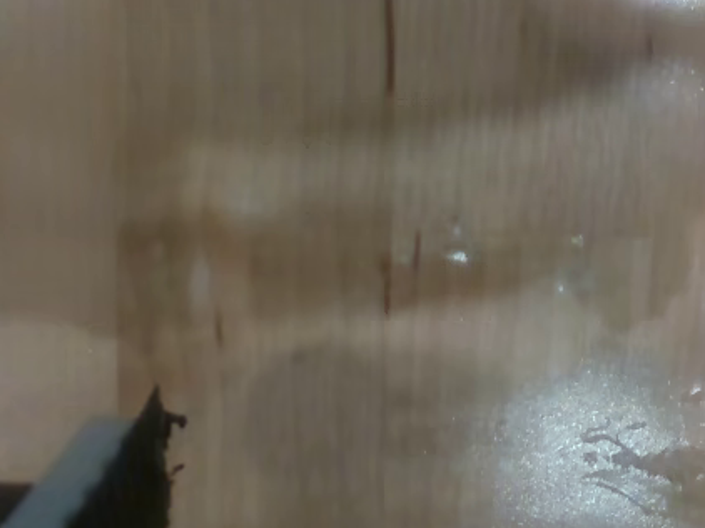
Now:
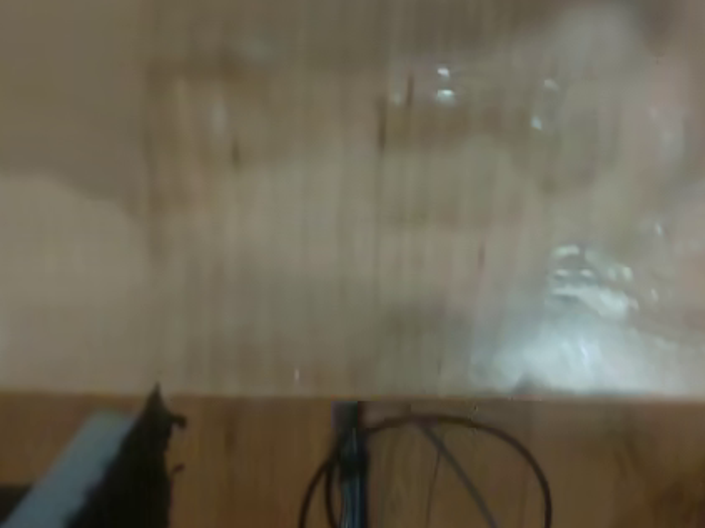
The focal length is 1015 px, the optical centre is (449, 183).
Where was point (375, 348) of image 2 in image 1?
out of view
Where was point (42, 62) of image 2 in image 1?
[2, 225]
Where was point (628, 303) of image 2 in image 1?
[671, 487]
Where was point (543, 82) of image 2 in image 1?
[568, 239]
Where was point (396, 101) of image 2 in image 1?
[402, 261]
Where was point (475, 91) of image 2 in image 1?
[491, 250]
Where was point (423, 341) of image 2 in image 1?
out of view
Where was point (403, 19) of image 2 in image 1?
[409, 170]
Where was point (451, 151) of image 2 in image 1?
[464, 315]
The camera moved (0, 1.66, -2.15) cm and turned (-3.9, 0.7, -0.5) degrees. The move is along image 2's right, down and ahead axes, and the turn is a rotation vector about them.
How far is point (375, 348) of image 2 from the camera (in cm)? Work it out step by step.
Same point in image 1: out of view, so can't triangulate
Depth ≈ 20.1 cm
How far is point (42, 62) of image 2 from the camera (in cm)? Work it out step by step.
Same point in image 1: (2, 225)
Lens distortion: small
Corrected for the turn = (2, 225) rotated by (3.9, -0.7, 0.5) degrees = (-13, 152)
Shift in y = 152 - 62 = 90 px
Pixels from centre = 152 - 183 = -31 px
Depth = (focal length · move down - pixels from centre · move ahead) / shift = (1015 · 1.66 - (-31) · (-2.15)) / 90 = (1684.9 - 66.65) / 90 = 1618.25 / 90 = 18.0 cm
